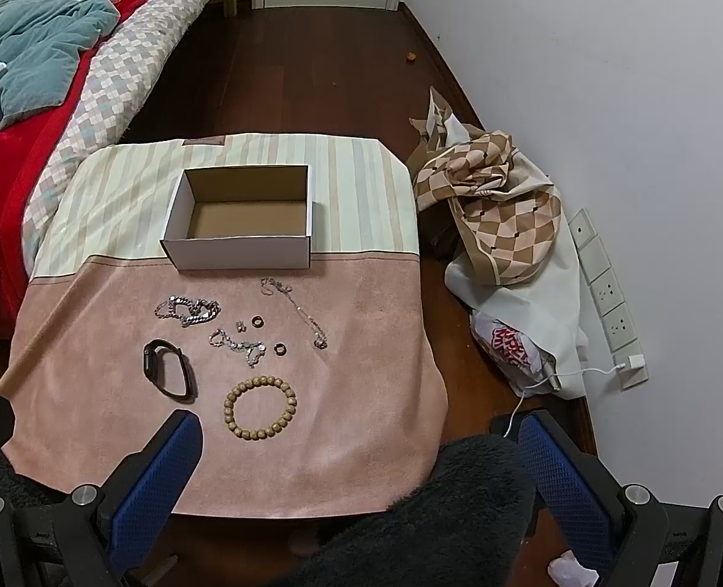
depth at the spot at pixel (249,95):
1.362 m
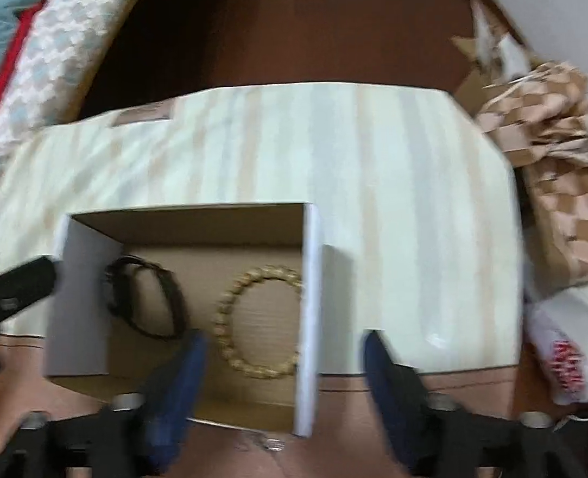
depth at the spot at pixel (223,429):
0.210 m
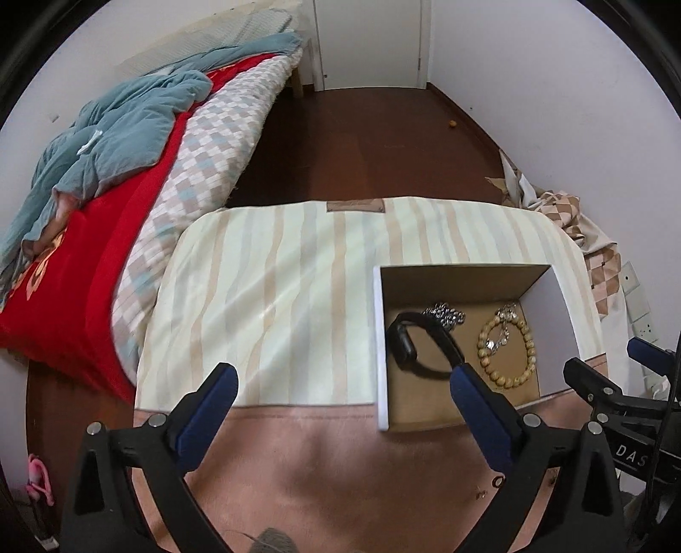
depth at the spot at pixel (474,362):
0.225 m
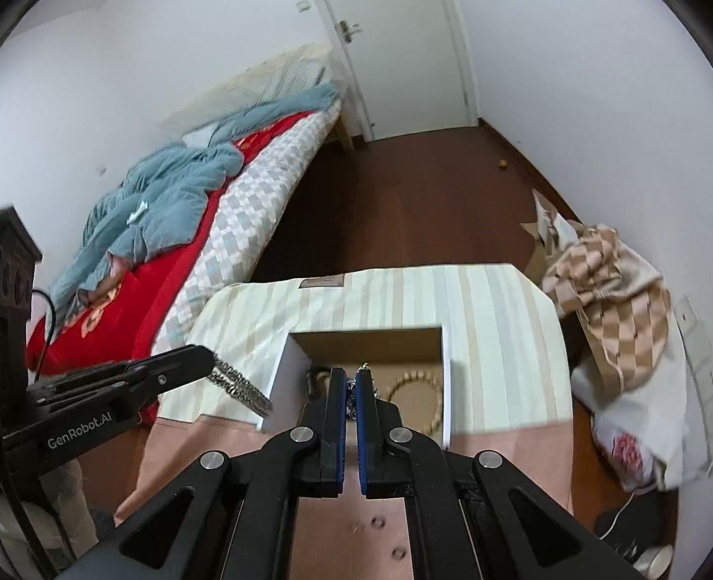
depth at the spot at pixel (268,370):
0.371 m
